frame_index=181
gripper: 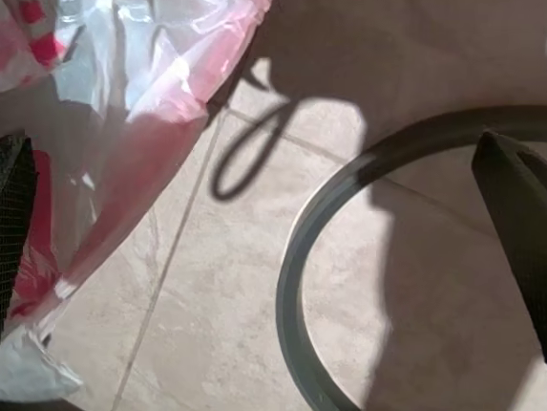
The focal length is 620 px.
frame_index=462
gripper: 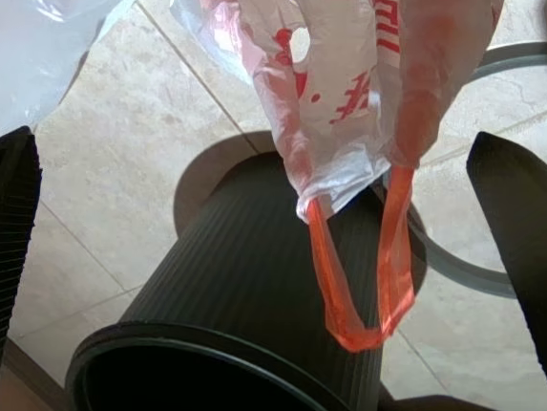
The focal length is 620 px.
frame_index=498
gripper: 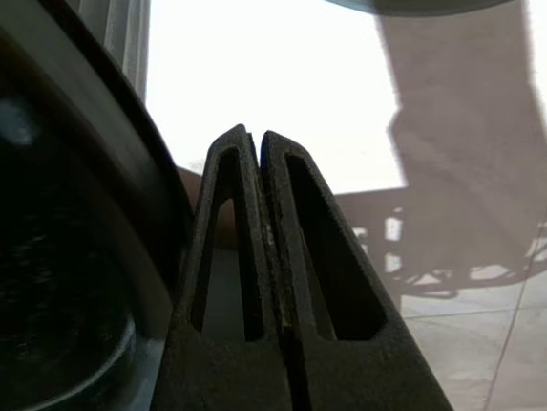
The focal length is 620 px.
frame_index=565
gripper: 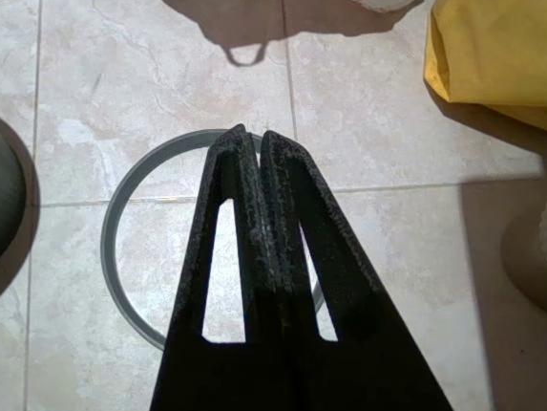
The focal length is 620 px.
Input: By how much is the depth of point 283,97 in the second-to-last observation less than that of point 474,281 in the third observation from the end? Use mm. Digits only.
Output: 209
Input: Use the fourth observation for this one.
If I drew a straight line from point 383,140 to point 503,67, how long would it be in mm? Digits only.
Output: 155
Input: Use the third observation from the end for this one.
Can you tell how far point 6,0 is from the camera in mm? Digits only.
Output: 561
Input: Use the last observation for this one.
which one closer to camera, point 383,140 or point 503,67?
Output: point 503,67
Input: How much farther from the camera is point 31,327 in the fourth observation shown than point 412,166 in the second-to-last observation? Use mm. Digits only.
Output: 148
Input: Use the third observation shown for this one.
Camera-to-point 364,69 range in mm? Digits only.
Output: 418
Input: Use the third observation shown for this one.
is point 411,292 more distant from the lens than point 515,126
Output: Yes.
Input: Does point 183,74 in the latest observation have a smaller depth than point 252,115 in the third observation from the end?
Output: No.
